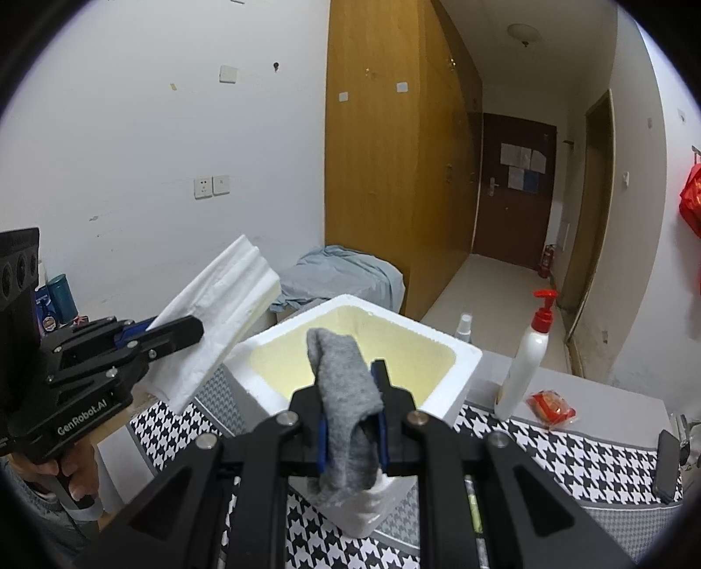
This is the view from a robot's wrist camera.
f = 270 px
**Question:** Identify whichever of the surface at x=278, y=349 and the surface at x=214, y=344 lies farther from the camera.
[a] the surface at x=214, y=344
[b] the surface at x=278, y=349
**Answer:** b

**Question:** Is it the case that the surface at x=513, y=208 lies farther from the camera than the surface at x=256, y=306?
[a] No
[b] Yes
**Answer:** b

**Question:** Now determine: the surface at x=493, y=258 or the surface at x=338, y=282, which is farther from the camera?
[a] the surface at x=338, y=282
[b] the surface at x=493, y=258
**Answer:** b

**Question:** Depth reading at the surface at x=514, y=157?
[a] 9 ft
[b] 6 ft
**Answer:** a

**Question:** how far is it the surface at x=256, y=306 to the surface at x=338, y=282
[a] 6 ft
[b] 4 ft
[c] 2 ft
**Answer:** b

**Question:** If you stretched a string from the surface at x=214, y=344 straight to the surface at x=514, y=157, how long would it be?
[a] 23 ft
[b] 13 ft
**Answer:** b

